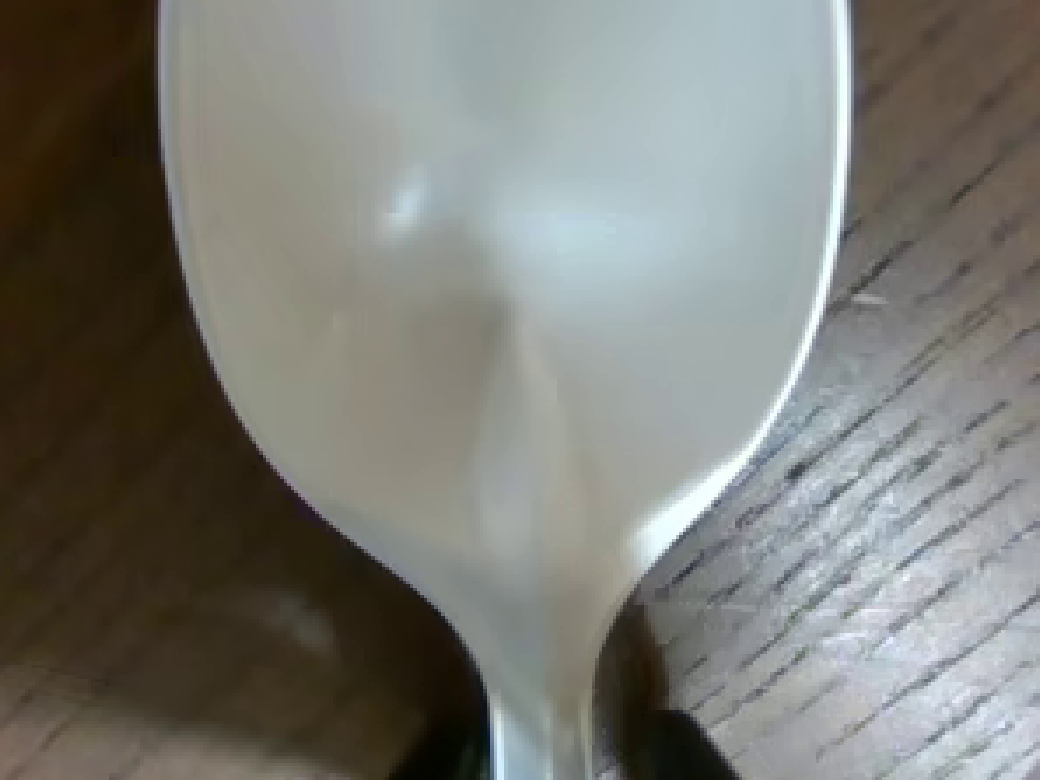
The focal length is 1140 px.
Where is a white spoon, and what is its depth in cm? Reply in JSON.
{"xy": [505, 47], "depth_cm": 6.9}
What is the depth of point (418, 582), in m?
0.08
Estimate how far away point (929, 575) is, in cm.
9.3
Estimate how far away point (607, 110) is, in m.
0.07
